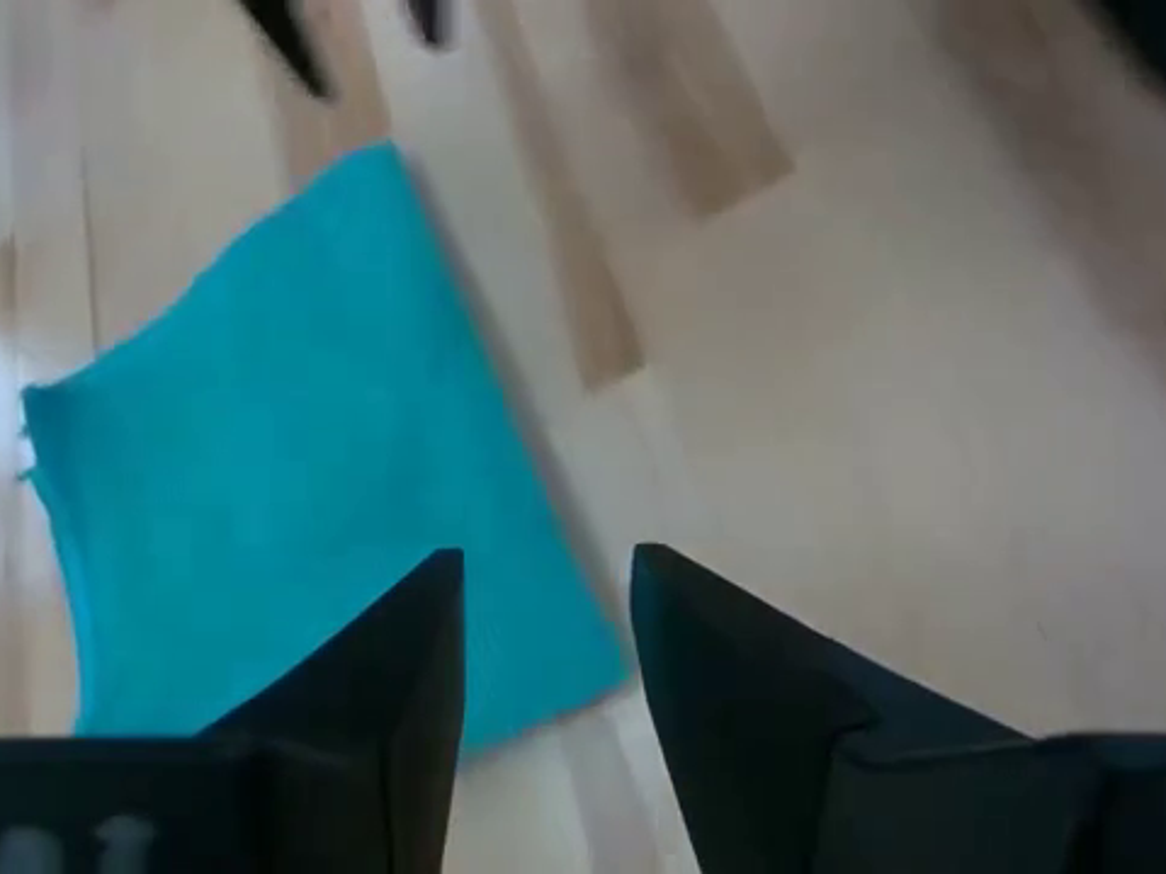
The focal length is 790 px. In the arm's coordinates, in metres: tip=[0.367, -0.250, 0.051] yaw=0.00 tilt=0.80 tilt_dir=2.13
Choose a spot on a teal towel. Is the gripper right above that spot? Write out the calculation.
Teal towel: pixel (278, 447)
Where the gripper would land: (655, 616)
Gap right in the image ≈ -0.099 m
Gap up in the image ≈ 0.049 m
Image right, in the arm's axes = (cos(yaw), sin(yaw)) = (cos(0.00), sin(0.00)) = (1.000, 0.000)
Image up, in the arm's axes = (-sin(yaw), cos(yaw)) = (0.000, 1.000)
Move = gap right × image right + gap up × image up = -0.099 × (1.000, 0.000) + 0.049 × (0.000, 1.000) = (-0.099, 0.049) m
New position = tip + move = (0.367, -0.250) + (-0.099, 0.049) = (0.268, -0.201) m
Length of the move = √((-0.099)² + 0.049²) = 0.110 m
Lined up (within 0.02 m)? 0.110 ≥ 0.02, so no
